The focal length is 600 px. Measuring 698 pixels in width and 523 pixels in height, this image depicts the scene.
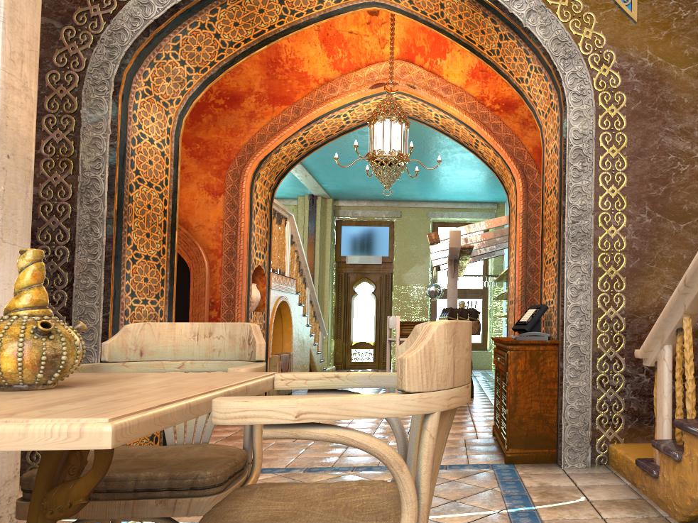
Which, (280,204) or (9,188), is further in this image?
(280,204)

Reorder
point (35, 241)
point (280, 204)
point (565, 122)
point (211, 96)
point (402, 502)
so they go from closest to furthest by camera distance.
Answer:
point (402, 502)
point (565, 122)
point (35, 241)
point (211, 96)
point (280, 204)

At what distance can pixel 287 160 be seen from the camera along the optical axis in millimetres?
9388

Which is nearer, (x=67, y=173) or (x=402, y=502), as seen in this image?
(x=402, y=502)

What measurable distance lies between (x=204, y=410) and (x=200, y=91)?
18.3 feet

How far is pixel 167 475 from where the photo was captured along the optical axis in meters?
2.17

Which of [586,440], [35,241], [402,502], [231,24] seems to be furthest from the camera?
[231,24]

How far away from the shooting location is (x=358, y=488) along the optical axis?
1.80 meters

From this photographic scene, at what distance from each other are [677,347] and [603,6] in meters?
3.16

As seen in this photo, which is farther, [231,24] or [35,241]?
[231,24]

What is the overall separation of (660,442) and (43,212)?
195 inches

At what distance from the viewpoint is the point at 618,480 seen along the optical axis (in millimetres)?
4081

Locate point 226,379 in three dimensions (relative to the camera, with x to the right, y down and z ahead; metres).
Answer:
(-0.34, 0.34, 1.85)

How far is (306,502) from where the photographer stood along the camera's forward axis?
1722 millimetres

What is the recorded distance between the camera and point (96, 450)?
145 centimetres

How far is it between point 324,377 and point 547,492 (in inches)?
106

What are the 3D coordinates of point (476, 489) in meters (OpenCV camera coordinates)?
(0.89, 1.60, 4.08)

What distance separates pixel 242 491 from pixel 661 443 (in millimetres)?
2725

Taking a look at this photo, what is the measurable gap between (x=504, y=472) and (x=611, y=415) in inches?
39.7

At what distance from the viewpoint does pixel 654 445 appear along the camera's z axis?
344 cm

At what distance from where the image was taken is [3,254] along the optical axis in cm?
323

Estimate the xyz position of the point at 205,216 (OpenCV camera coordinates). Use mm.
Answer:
(-1818, -574, 8684)

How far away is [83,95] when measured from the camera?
5.43 metres
